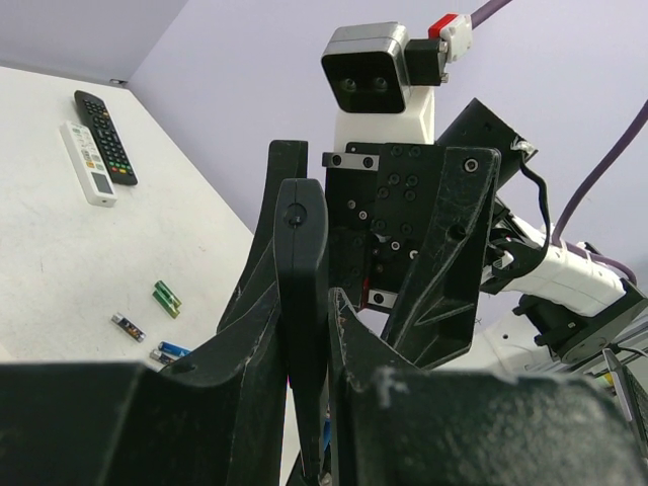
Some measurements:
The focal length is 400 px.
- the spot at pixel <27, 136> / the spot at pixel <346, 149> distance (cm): 51.2
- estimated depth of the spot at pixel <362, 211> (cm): 23.6
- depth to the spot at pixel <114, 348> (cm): 43.0
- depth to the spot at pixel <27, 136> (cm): 52.9
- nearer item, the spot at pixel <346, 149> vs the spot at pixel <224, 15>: spot at pixel <346, 149>
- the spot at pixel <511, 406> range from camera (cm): 3.2
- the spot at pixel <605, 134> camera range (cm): 68.6
